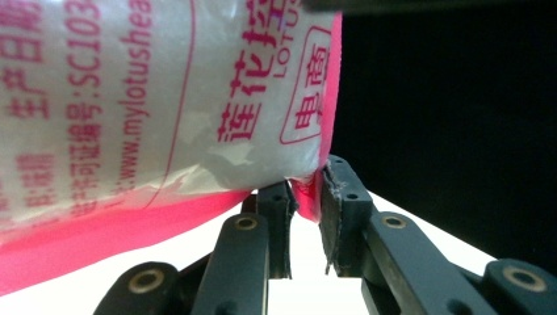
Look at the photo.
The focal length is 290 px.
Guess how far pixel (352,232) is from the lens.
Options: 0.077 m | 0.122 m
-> 0.077 m
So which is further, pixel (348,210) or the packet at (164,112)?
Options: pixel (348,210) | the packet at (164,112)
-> pixel (348,210)
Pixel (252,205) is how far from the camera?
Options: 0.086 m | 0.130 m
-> 0.086 m
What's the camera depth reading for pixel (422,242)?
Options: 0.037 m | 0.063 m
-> 0.063 m
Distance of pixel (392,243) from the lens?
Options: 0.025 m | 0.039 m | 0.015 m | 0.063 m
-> 0.063 m
